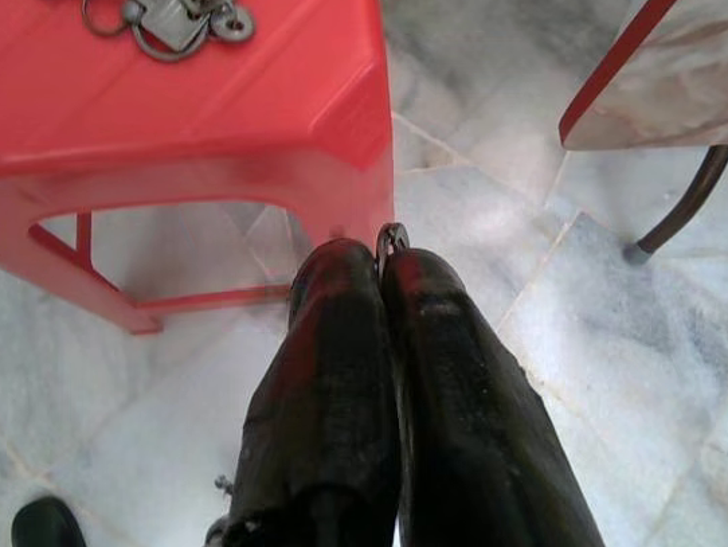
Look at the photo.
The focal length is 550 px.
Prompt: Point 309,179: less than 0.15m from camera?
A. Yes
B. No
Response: B

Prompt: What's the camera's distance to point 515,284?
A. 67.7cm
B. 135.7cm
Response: A

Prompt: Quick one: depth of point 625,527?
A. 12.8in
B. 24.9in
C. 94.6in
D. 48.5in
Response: B

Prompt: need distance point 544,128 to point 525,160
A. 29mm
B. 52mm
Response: B

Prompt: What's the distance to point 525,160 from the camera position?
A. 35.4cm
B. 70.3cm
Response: B

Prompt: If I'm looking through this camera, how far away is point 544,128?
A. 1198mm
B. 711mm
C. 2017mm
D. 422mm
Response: B

